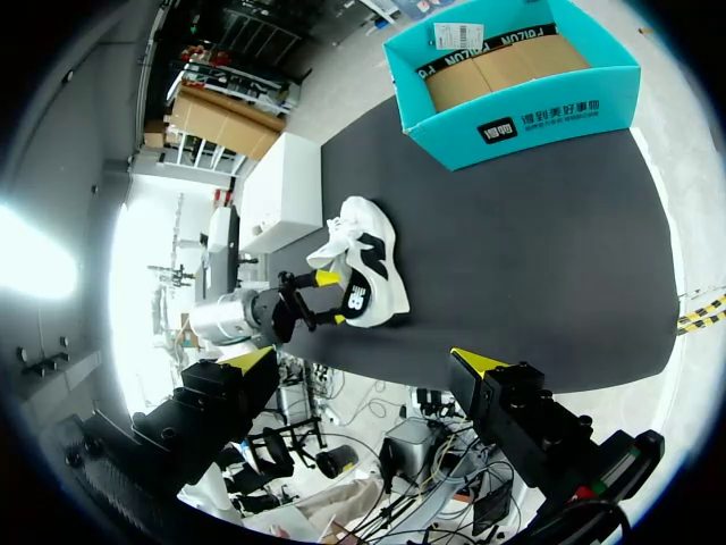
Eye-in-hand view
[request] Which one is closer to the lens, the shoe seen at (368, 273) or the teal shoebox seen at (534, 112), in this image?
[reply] The teal shoebox.
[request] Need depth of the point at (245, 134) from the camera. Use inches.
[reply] ~113.5 inches.
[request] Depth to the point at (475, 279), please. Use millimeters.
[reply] ~377 millimeters.
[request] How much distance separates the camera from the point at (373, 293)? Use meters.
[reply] ~0.432 meters.
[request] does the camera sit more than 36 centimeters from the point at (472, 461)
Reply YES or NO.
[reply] YES.
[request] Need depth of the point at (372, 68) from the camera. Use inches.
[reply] ~69.2 inches.
